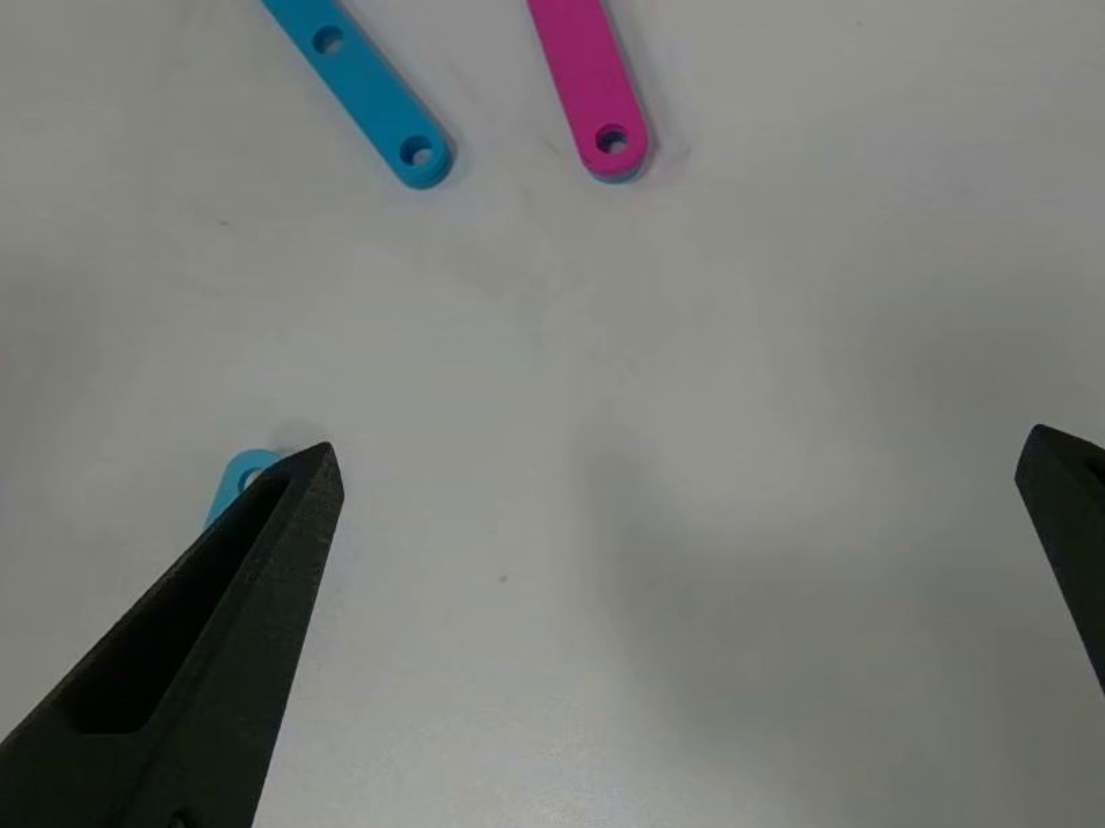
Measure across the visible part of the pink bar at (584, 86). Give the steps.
Real size ≈ 2.0 cm
Opposite edges: (558, 96), (627, 71)
Size in the image = √((627 - 558)² + (96 - 71)²) = 73 px
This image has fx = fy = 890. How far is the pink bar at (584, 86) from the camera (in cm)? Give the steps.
Distance from the camera = focal length · real size / size in the image = 890 · 2.0 / 73 = 24.4 cm
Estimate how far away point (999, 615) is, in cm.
21.6
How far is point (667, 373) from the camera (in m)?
0.240
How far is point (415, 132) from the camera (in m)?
0.256
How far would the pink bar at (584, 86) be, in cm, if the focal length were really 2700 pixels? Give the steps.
Distance from the camera = focal length · real size / size in the image = 2700 · 2.0 / 73 = 74.0 cm
